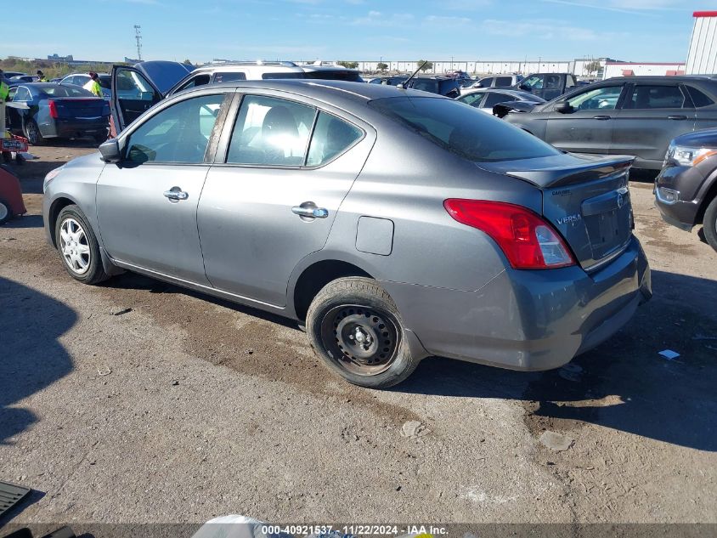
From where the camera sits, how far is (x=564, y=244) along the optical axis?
9.40ft

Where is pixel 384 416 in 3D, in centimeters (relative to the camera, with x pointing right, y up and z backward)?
(14, -82, -324)

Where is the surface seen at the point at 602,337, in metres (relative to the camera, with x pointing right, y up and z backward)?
(1.31, -0.37, -3.13)

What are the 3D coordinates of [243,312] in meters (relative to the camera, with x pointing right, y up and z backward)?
(-0.92, -0.35, -4.65)

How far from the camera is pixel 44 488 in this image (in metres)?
2.68

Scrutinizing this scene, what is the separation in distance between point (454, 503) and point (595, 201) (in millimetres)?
1705

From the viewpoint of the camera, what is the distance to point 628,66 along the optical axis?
166 ft

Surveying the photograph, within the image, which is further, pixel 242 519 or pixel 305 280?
pixel 305 280

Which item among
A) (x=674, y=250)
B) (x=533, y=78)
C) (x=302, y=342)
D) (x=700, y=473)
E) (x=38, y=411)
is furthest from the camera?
(x=533, y=78)

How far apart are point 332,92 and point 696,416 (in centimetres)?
281

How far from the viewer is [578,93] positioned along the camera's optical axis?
9927 millimetres

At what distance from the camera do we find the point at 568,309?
2837 millimetres

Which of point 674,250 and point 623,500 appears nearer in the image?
point 623,500

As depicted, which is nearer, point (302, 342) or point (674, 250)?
point (302, 342)

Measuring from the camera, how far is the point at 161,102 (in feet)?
14.9

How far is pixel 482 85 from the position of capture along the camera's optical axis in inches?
950

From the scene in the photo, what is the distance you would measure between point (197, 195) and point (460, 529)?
2672 mm

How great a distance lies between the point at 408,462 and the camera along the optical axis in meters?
2.86

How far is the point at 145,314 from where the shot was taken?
4622 mm

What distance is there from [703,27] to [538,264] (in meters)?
24.8

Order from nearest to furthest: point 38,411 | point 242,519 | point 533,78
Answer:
point 242,519 < point 38,411 < point 533,78

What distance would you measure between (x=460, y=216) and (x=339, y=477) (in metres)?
1.39

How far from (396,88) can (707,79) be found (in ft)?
23.6
